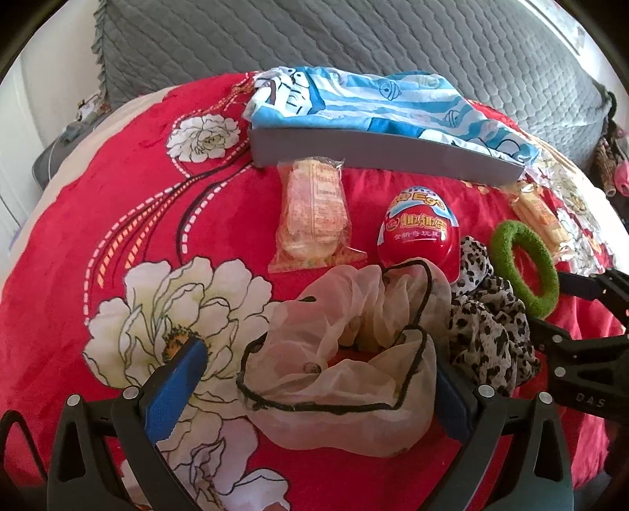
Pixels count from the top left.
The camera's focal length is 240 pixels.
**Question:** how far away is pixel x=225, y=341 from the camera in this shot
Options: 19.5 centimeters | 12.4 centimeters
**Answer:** 12.4 centimeters

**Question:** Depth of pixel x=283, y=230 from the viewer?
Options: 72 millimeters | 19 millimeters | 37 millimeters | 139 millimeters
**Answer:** 139 millimeters

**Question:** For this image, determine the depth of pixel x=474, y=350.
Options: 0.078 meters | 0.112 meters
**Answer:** 0.078 meters

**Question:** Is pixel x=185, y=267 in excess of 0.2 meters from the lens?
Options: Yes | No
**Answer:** No

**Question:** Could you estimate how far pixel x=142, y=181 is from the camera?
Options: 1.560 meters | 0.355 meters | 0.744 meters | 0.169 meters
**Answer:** 0.169 meters

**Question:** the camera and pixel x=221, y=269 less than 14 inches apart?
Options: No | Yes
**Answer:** Yes

